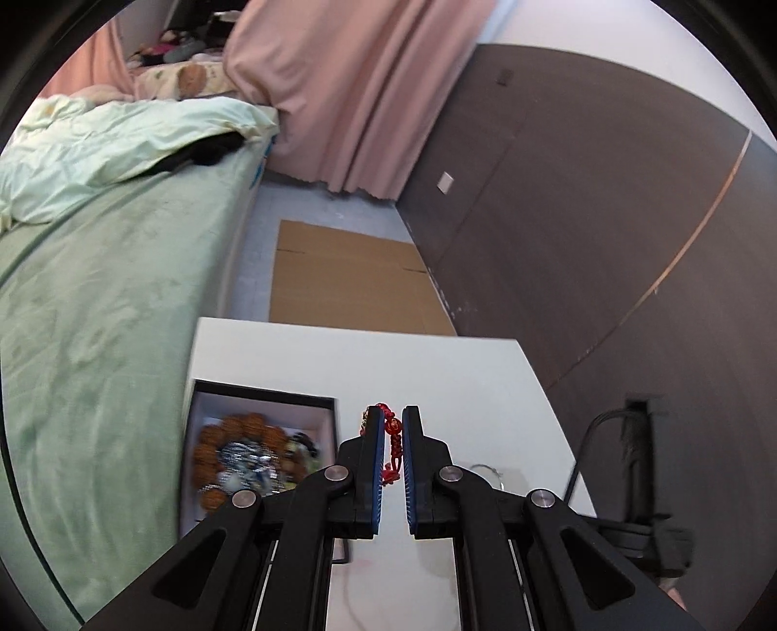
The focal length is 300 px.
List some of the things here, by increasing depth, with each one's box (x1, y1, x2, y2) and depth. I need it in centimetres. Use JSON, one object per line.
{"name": "black jewelry box", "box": [178, 380, 350, 564], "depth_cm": 21.0}
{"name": "black cloth", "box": [143, 132, 245, 175], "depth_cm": 46.3}
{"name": "brown cardboard sheet", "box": [270, 220, 456, 335], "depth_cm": 107.0}

